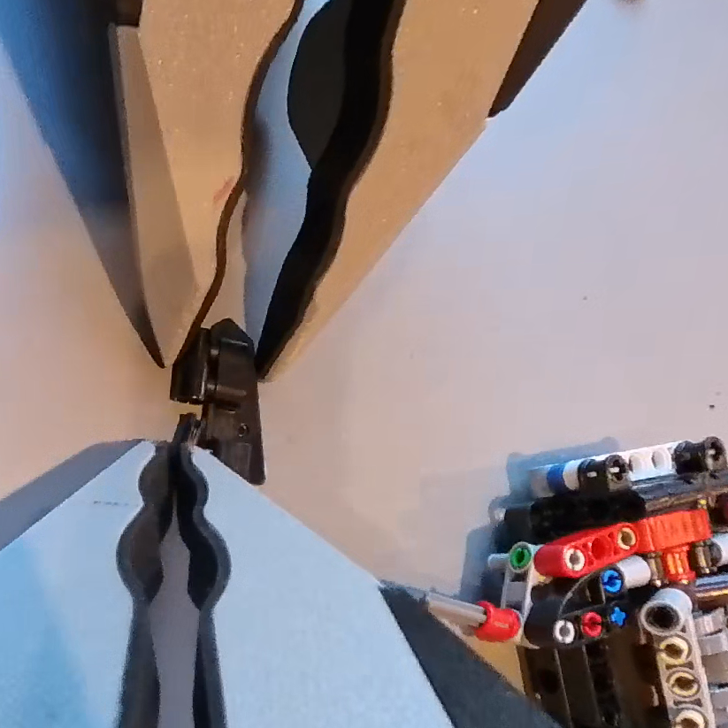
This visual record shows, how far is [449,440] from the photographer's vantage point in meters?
0.196

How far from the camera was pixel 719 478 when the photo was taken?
18.6 centimetres

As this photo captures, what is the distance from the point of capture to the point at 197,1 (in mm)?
121

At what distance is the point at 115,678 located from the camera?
0.232 ft

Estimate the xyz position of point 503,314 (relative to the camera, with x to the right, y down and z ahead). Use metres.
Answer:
(0.034, -0.010, 0.217)

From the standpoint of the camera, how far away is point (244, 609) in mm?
86

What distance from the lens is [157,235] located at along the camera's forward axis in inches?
5.40

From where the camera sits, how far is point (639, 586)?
17.8cm

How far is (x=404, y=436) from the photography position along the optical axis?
18.9 cm

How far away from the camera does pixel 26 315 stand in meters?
0.146
